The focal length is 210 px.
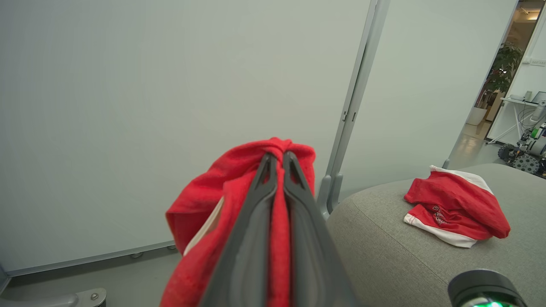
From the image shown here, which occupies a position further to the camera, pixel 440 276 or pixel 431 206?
pixel 431 206

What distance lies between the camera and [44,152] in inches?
15.71

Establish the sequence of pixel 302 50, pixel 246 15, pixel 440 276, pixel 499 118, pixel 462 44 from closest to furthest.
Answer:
pixel 440 276 → pixel 246 15 → pixel 302 50 → pixel 462 44 → pixel 499 118

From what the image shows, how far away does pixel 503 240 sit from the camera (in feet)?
1.296

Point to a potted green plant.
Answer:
(507,59)

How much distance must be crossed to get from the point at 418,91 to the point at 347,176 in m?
0.477

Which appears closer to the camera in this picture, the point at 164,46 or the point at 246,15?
the point at 164,46

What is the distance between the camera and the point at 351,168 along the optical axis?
0.891 m

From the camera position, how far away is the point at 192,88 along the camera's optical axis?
481mm

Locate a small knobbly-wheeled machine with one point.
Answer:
(527, 151)

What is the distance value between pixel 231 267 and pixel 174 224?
0.212 ft

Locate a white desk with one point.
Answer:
[518,102]

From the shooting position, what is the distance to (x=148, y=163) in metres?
0.505

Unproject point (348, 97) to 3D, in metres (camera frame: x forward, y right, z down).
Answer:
(0.731, 0.263, -0.172)

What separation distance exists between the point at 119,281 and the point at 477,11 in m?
1.665

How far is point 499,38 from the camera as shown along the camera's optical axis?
3.325 ft

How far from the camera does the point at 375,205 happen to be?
50.4 cm

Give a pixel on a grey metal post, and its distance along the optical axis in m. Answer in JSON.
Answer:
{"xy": [354, 98], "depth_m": 0.743}

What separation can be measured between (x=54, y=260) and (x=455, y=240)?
2.988ft

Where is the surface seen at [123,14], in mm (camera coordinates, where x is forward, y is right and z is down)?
(368, -276, -244)

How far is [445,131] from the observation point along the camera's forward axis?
114.9 cm
